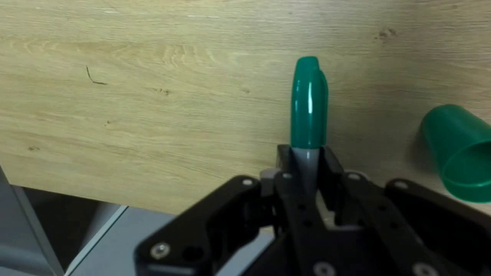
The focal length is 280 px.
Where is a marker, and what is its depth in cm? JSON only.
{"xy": [308, 105], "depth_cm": 15.2}
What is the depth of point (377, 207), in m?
0.10
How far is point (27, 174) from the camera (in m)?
0.60
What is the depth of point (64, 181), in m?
0.58
